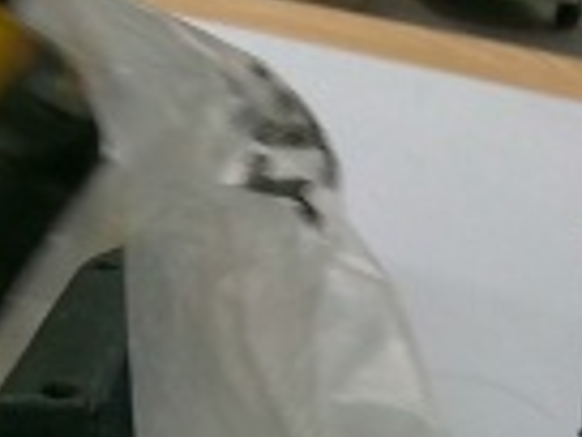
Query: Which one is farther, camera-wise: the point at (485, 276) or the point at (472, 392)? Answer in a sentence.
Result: It would be the point at (485, 276).
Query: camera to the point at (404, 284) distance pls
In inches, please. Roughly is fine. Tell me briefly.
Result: Roughly 13 in from the viewpoint.
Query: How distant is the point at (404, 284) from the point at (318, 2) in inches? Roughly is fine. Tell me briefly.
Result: Roughly 60 in.
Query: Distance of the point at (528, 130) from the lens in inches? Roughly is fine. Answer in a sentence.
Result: The camera is 17 in from the point at (528, 130).
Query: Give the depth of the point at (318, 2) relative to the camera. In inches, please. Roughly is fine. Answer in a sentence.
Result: Its depth is about 71 in.
